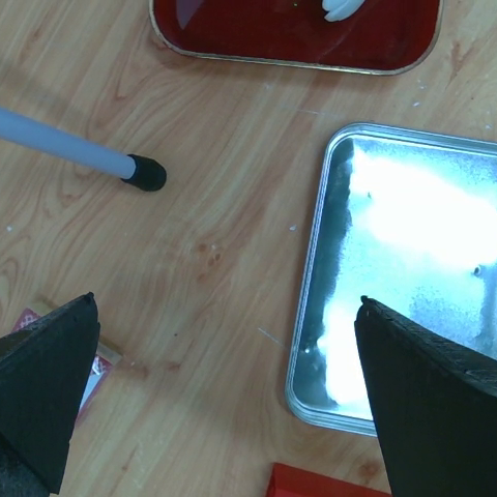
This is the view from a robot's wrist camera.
<question>Suppose the arm on whichever side of the frame is closer handles the silver tray @ (473, 230). Is that the left-side arm?</question>
<answer>no</answer>
<question>The silver tray @ (473, 230) would fall on which page of a book spread, right or left, if the image is printed as-is?</question>
<answer>right</answer>
